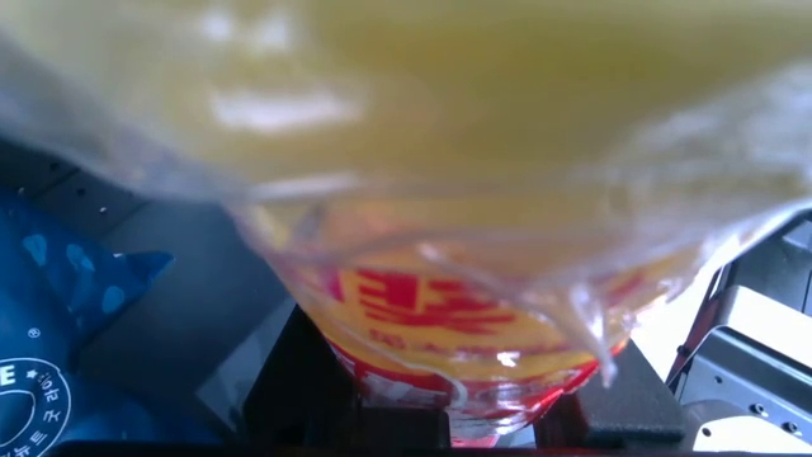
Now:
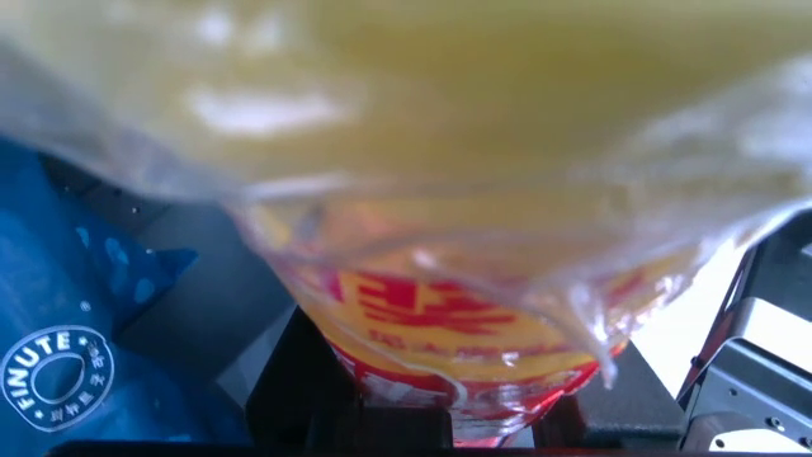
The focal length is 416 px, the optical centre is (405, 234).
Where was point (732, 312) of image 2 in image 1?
[717, 301]
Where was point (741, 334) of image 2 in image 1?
[726, 322]
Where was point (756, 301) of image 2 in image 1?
[740, 289]
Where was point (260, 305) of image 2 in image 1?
[240, 309]
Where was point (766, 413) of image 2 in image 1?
[751, 399]
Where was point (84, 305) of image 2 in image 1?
[32, 331]
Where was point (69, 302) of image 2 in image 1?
[14, 330]
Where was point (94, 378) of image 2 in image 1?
[47, 414]
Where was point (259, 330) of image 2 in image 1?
[239, 336]
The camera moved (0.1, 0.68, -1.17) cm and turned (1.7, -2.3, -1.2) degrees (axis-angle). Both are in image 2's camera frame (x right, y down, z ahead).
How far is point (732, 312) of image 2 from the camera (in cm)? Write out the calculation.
Same point in image 1: (717, 301)
Lens distortion: small
Without the rotation = (717, 301) rotated by (-1.7, 2.3, 1.2) degrees = (744, 323)
Shift in x = 744 − 732 = 12 px
Pixels from centre = 744 − 405 = 339 px
Depth = (focal length × move right − pixels from centre × move ahead) ÷ shift = (416 × 0.1 − 339 × (-1.17)) ÷ 12 = (41.6 − (-396.63)) ÷ 12 = 438.23 ÷ 12 = 36.5 cm
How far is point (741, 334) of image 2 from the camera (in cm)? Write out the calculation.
Same point in image 1: (726, 322)
Lens distortion: small
Without the rotation = (726, 322) rotated by (-1.7, 2.3, 1.2) degrees = (754, 345)
Shift in x = 754 − 741 = 13 px
Pixels from centre = 754 − 405 = 349 px
Depth = (focal length × move right − pixels from centre × move ahead) ÷ shift = (416 × 0.1 − 349 × (-1.17)) ÷ 13 = (41.6 − (-408.33)) ÷ 13 = 449.93 ÷ 13 = 34.6 cm
